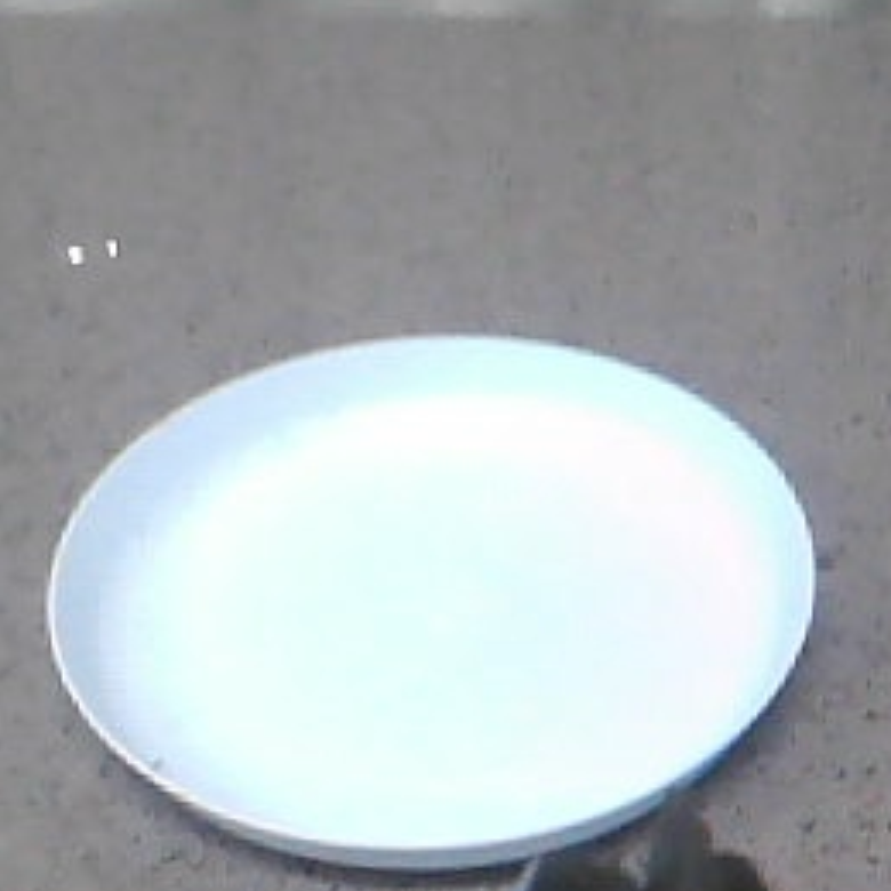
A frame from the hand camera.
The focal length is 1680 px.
[request] Judging by the image, how wide do you think the plate seen at (423, 601) is?
(a) 0.7in (b) 3.3in (c) 1.6in (d) 7.1in
[reply] (d) 7.1in
[request] Looking at this photo, what's the depth of the plate seen at (423, 601)?
(a) 28.5in (b) 9.9in (c) 16.8in
[reply] (c) 16.8in
